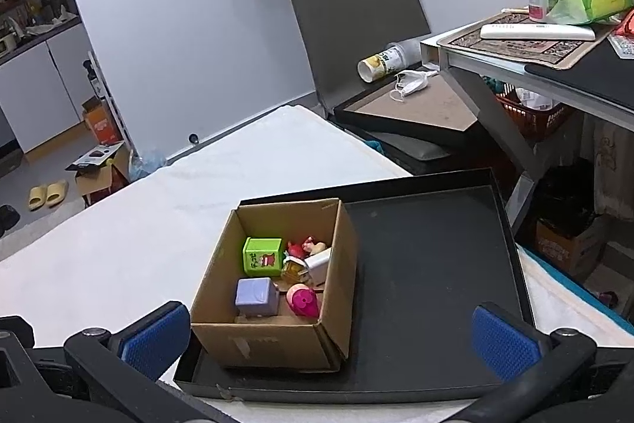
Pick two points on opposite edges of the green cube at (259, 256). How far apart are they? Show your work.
Actual size ≈ 5.8 cm
Opposite edges: (242, 256), (284, 257)
Size in pixels = sqrt((284 - 242)^2 + (257 - 256)^2) = 42 px
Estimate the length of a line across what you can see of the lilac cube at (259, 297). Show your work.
Actual size ≈ 5.5 cm
Opposite edges: (235, 297), (278, 297)
Size in pixels = 278 - 235 = 43 px
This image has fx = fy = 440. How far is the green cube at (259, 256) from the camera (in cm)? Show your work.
Distance from the camera = focal length * actual size / size in pixels = 440 * 5.8 / 42 = 60.8 cm
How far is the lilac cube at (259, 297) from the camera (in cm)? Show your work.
Distance from the camera = focal length * actual size / size in pixels = 440 * 5.5 / 43 = 56.3 cm
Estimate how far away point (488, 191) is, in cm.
65.0
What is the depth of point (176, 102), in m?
1.830
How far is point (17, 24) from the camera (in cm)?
227.8
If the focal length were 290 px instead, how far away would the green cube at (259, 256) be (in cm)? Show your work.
Distance from the camera = focal length * actual size / size in pixels = 290 * 5.8 / 42 = 40.0 cm
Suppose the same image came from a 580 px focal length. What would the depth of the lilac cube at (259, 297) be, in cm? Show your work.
Distance from the camera = focal length * actual size / size in pixels = 580 * 5.5 / 43 = 74.2 cm
